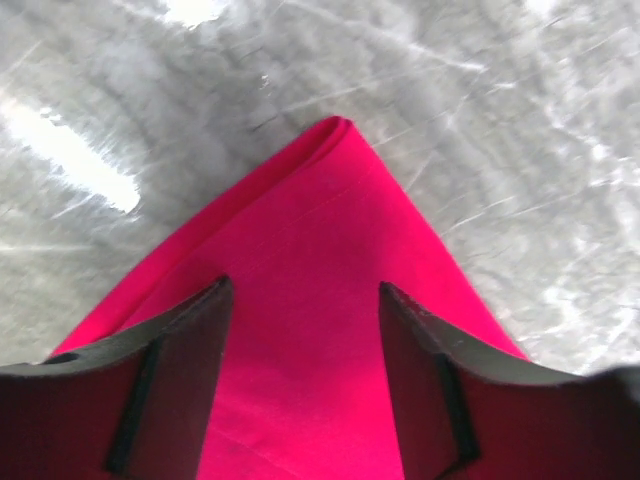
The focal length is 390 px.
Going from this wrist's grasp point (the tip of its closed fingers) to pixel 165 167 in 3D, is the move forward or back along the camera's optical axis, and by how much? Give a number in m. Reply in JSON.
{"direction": "back", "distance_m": 0.018}

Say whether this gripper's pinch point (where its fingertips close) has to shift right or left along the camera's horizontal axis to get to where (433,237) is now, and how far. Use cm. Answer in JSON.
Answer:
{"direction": "right", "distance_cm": 5.4}

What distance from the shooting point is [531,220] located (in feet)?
0.58

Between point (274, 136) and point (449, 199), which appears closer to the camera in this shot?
point (274, 136)

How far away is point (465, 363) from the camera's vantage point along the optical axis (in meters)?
0.07

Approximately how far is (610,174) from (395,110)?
4.44 inches

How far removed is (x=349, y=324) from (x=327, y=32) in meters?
0.11

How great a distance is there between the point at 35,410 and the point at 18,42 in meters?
0.11

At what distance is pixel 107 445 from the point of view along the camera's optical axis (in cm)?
6.8

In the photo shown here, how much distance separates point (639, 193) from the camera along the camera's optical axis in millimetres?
186

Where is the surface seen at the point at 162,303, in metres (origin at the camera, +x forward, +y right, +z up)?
(0.146, -0.059, -0.023)

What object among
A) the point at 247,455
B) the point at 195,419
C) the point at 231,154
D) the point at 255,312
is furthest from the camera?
the point at 247,455

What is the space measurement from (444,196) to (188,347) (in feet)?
0.37

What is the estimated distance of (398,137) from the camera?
0.15 m

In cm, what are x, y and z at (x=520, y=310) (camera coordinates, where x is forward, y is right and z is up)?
(19.9, 10.3, -3.5)

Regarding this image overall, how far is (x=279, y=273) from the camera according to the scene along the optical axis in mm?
152

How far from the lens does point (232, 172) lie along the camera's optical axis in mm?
136

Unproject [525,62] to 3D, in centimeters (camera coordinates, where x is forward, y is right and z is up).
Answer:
(14.6, 7.8, 6.8)

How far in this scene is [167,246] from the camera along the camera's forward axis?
0.461 ft

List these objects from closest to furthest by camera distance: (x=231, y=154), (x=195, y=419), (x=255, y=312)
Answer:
(x=195, y=419)
(x=231, y=154)
(x=255, y=312)

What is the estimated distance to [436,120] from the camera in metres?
0.15

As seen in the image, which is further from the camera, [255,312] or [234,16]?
[255,312]

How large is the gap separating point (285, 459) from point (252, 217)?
0.423 ft

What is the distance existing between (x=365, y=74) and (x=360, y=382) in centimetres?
13.4

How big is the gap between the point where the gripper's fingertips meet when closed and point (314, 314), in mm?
19

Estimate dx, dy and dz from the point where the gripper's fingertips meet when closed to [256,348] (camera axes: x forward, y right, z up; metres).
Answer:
(0.014, -0.020, -0.027)

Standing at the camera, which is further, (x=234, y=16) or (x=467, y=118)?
(x=467, y=118)
